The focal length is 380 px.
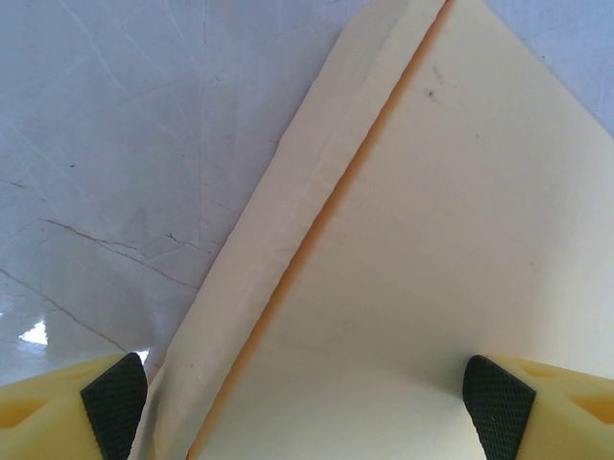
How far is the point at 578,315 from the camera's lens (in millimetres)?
113

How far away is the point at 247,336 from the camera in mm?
76

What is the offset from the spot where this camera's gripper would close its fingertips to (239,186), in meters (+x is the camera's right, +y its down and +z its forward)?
(-0.017, -0.047, 0.008)

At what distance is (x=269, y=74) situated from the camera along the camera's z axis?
0.096 metres

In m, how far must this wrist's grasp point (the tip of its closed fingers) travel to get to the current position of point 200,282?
0.037

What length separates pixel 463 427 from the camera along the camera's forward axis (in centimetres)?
10.2

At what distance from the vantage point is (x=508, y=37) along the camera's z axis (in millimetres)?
87

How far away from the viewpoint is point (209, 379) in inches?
2.96

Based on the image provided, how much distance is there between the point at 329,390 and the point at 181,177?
0.063m

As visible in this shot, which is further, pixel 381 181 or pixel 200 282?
pixel 200 282

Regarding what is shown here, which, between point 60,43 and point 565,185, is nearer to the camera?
point 60,43

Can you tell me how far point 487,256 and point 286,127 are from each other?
6.2cm

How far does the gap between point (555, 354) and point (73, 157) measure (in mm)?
143

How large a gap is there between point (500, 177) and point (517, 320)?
41 mm

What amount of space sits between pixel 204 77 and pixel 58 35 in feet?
0.103

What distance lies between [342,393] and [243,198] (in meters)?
0.055

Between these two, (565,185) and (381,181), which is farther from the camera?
(565,185)

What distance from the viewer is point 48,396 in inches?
2.72

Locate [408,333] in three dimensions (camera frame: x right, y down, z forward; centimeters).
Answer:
(2.5, 2.5, 9.0)

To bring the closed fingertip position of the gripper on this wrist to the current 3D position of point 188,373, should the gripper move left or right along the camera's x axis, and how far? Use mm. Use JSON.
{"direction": "left", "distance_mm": 25}

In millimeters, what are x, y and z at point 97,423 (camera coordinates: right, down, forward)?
(-40, 37, 73)

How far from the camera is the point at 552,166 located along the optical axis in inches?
3.90

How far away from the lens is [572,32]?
0.392ft

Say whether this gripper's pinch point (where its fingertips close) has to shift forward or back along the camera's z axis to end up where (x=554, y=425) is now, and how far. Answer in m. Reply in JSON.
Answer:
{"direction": "back", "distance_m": 0.031}

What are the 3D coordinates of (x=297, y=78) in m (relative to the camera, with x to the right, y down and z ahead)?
(-0.001, -0.040, 0.098)
